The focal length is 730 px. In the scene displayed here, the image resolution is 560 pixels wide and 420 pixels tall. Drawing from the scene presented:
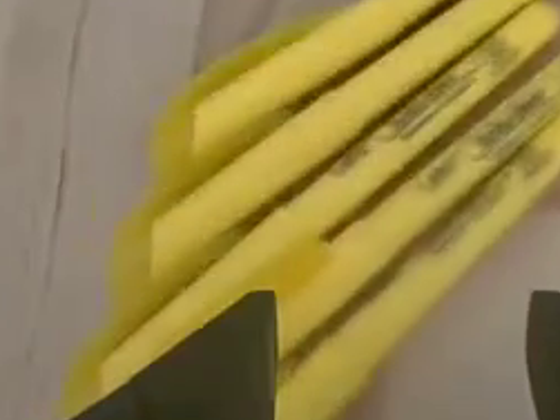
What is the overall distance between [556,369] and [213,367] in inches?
1.73

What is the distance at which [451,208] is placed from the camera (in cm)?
14.9

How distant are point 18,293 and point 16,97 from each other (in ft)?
0.154

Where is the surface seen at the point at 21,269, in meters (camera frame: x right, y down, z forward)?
(-0.056, 0.013, 0.163)

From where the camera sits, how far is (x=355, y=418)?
0.475 ft

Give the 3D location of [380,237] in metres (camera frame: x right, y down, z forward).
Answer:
(0.020, 0.006, 0.144)

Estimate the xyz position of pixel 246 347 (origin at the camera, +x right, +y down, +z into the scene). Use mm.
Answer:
(-4, 16, 84)

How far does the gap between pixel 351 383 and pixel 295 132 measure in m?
0.052

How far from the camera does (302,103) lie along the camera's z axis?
16.0 cm

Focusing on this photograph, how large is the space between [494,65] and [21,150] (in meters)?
0.108

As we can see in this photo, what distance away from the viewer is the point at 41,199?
0.167 meters

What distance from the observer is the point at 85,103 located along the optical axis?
0.565ft

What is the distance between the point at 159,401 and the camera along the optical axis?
71mm

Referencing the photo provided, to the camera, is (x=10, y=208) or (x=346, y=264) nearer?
(x=346, y=264)

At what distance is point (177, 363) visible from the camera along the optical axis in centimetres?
8.0

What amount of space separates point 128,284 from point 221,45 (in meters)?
0.061

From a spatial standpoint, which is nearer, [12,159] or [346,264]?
[346,264]

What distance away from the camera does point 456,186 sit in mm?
147

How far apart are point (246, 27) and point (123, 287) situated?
67 millimetres

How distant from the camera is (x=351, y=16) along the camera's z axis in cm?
15.9

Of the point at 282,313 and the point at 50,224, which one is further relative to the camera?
the point at 50,224
